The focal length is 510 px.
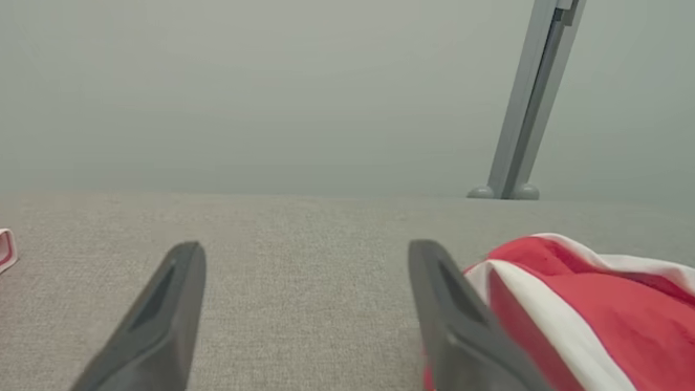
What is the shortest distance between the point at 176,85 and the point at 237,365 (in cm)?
49.3

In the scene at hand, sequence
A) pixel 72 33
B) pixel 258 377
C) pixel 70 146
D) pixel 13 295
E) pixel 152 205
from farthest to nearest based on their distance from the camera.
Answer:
1. pixel 70 146
2. pixel 72 33
3. pixel 152 205
4. pixel 13 295
5. pixel 258 377

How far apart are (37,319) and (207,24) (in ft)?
1.487

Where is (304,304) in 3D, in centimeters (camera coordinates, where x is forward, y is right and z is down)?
(29.9, -2.5, 6.4)

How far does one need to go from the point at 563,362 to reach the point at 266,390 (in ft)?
0.432

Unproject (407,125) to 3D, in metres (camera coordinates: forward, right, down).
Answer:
(0.719, 0.082, -0.096)

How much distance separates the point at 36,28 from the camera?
0.605 meters

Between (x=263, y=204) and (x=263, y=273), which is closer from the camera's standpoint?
(x=263, y=273)

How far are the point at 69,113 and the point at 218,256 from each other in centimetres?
44.7

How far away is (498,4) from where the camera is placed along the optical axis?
66.0 cm

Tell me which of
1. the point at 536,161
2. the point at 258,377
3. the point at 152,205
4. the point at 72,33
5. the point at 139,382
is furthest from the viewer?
the point at 536,161

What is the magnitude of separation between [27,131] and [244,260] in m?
0.499

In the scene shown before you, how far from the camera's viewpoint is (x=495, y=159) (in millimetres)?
760

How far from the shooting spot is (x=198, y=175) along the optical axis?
718 mm

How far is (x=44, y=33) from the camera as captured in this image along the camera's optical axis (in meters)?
0.609

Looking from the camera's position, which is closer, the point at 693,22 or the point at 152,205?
the point at 152,205

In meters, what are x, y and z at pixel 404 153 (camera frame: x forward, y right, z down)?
(0.738, 0.080, -0.059)

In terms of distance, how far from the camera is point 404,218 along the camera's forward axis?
412 millimetres

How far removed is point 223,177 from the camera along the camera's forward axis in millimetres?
725

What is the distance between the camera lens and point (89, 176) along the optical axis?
0.700 meters

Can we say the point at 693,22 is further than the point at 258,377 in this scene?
Yes

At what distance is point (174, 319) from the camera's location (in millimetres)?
83

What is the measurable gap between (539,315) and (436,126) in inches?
21.57
